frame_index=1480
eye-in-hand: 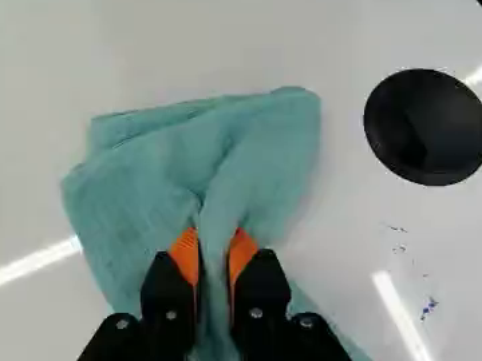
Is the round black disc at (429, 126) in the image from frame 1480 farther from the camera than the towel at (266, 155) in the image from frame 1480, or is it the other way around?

the round black disc

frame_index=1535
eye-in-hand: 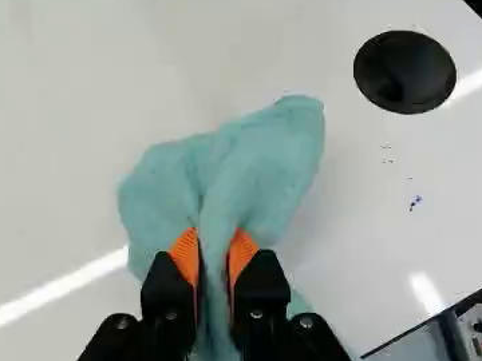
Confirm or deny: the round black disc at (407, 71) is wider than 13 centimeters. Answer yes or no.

no

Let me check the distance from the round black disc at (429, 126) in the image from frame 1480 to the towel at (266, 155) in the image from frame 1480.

around 12.7 centimeters

